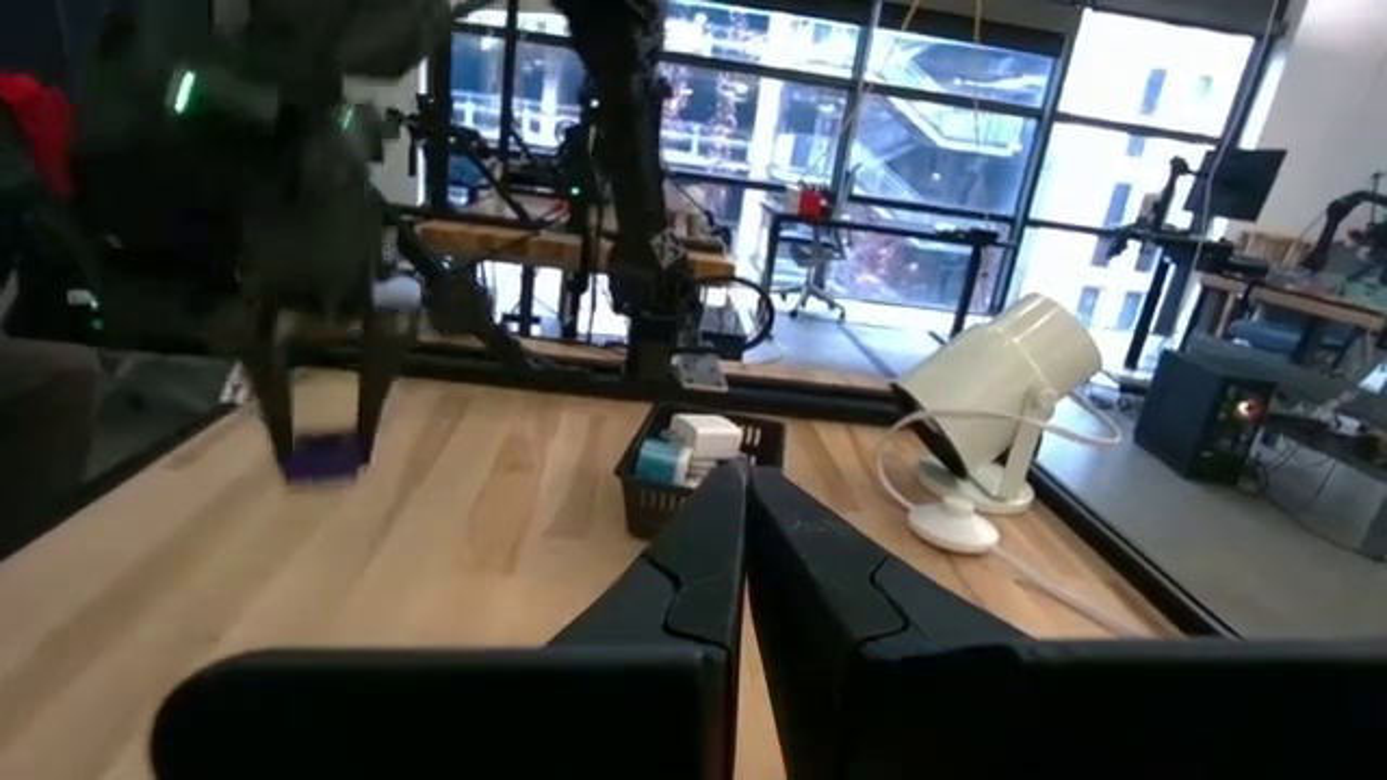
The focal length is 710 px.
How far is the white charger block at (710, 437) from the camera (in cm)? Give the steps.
Real size ≈ 5.5 cm
Endpoints: (672, 437), (742, 437)
Apparent size = 742 - 672 = 70 px
Distance = focal length × real size / apparent size = 710 × 5.5 / 70 = 55.8 cm
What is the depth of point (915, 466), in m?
0.669
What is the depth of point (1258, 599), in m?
2.072
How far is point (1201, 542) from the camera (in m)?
2.386
